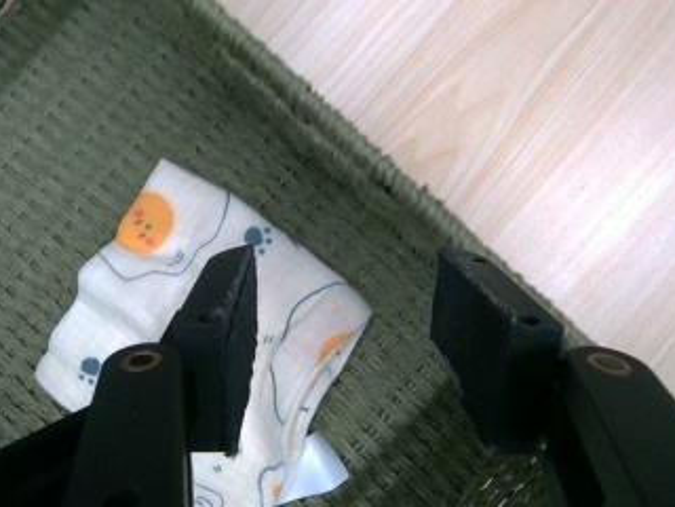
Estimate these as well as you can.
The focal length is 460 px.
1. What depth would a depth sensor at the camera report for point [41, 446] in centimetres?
approximately 5.8 centimeters
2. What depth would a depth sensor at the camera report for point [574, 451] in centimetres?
approximately 6.6 centimeters
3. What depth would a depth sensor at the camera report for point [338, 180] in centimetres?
approximately 23.7 centimeters
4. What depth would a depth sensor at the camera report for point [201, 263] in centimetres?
approximately 23.2 centimeters
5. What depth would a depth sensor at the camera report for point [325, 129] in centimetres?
approximately 15.6 centimeters
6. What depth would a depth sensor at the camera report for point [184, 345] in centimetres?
approximately 7.0 centimeters
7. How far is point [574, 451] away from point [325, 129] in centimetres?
approximately 12.0 centimeters
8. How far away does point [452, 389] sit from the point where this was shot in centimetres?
approximately 24.9 centimeters
